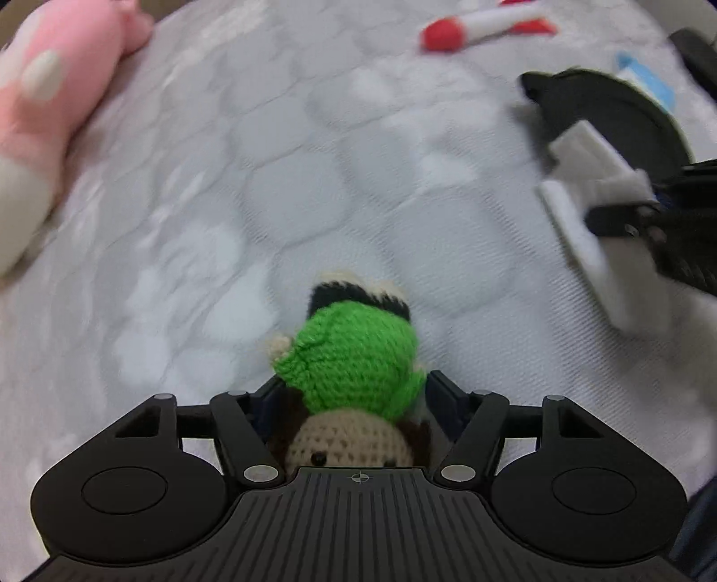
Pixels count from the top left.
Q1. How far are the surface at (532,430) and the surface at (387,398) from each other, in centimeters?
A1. 5.9 cm

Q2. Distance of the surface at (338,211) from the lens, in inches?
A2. 8.0 in

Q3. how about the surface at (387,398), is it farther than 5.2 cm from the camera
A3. yep

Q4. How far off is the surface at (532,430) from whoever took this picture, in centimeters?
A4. 8.6 cm

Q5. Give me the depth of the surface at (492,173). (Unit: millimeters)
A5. 200 mm

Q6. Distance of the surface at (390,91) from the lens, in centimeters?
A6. 23.1 cm

